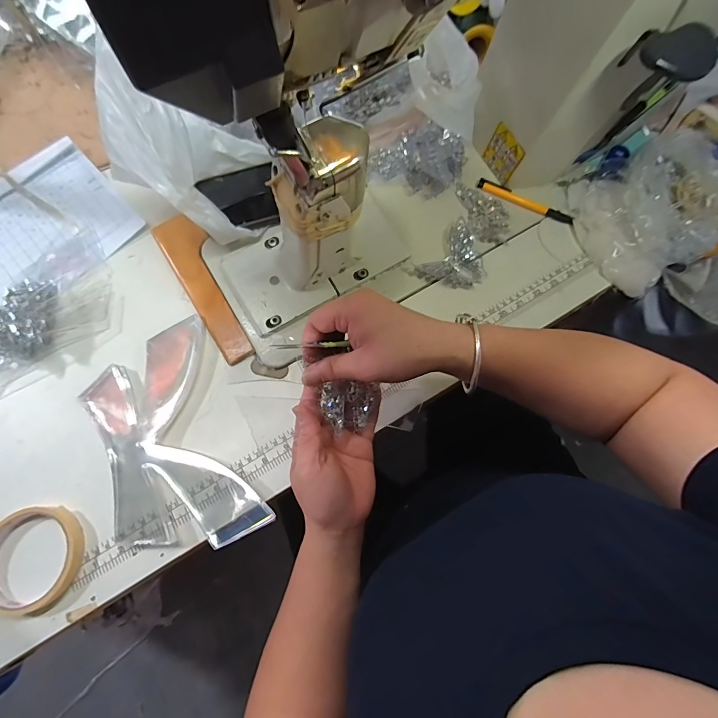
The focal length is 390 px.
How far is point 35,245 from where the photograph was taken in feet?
1.585

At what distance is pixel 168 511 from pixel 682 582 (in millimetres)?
391

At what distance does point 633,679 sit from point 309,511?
8.49 inches

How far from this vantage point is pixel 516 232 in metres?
0.489

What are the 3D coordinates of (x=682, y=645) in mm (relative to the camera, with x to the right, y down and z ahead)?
(145, 129, 175)

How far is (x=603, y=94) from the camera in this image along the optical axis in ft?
1.214

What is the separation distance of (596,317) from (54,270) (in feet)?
2.451

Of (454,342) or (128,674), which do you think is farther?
(128,674)

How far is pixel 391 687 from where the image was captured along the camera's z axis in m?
0.224

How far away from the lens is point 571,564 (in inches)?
8.98

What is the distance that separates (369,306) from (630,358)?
211 millimetres

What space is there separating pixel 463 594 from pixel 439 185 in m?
0.428

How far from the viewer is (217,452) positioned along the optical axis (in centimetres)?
39.7

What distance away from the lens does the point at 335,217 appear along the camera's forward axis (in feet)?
1.080

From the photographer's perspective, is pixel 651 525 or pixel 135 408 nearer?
pixel 651 525

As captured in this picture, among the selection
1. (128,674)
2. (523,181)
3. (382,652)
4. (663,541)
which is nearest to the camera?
(663,541)

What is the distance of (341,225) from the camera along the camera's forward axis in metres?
0.343

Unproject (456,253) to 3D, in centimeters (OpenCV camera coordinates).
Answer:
(11.7, -12.6, 46.7)

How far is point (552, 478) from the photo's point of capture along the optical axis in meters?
0.290

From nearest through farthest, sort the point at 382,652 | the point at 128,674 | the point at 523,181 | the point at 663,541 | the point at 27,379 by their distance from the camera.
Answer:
1. the point at 663,541
2. the point at 382,652
3. the point at 27,379
4. the point at 523,181
5. the point at 128,674

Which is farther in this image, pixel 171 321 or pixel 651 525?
pixel 171 321

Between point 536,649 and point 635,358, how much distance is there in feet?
0.743

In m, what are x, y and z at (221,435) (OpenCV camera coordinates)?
(-0.143, 0.080, 0.404)
